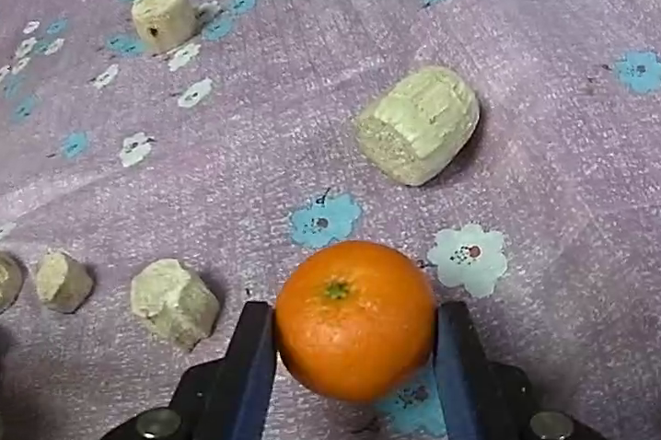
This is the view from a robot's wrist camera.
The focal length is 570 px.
[request] Can I get the width of the orange, in inches? Tell me briefly.
[reply] 1.2 inches
[request] Estimate the distance between the camera and the orange. In inches, please. Tell me briefly.
[reply] I'd estimate 3.9 inches.
